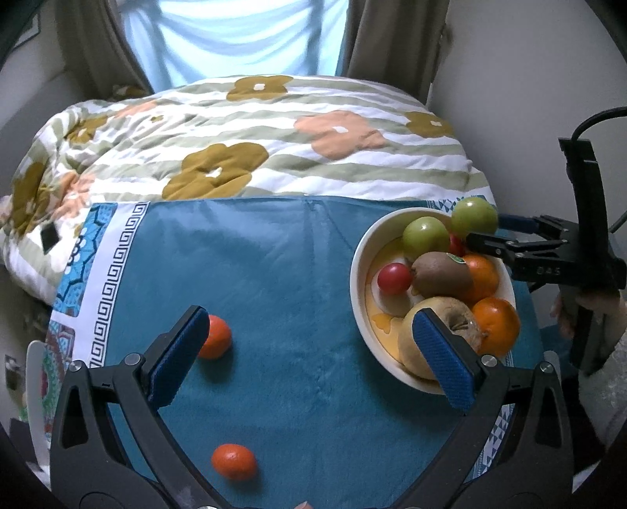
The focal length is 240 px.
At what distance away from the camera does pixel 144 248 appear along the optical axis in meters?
0.24

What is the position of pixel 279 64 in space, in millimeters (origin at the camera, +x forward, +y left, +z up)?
(1112, 185, 1001)

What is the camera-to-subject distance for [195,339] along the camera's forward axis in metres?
0.09

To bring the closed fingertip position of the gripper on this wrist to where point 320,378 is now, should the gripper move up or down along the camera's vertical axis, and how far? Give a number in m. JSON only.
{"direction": "down", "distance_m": 0.085}

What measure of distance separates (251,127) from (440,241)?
2.170 ft

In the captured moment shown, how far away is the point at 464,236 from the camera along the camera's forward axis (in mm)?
220

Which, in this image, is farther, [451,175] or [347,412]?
[451,175]

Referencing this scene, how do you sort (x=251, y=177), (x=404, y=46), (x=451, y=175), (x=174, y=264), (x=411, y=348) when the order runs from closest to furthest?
(x=411, y=348), (x=174, y=264), (x=251, y=177), (x=451, y=175), (x=404, y=46)

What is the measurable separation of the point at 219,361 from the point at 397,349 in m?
0.16

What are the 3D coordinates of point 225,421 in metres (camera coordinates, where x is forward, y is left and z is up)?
(0.152, 0.074, -0.156)

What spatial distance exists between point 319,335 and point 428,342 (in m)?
0.13

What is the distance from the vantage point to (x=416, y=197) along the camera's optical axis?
1.831 feet

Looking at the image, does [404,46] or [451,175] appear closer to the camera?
[451,175]

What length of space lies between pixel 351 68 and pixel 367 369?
1360 mm

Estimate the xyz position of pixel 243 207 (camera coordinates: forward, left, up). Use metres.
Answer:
(0.281, 0.083, 0.038)

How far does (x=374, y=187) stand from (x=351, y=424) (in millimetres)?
527

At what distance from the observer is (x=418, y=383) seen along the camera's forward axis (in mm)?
151

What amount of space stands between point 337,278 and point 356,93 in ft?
3.00

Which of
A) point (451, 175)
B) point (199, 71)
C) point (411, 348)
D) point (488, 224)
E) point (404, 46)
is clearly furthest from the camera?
point (199, 71)

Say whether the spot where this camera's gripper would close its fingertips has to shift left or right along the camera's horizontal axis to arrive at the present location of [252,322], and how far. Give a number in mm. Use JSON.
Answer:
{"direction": "left", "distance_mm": 54}

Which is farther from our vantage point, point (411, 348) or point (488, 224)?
point (488, 224)

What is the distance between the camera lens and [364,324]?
0.18 m

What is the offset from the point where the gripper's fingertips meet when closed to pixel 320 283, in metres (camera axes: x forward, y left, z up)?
(0.102, -0.008, -0.008)

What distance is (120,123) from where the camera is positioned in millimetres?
680

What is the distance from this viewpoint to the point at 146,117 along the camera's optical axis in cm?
71.0

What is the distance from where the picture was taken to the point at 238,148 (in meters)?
0.62

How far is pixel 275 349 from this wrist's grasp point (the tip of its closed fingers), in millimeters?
95
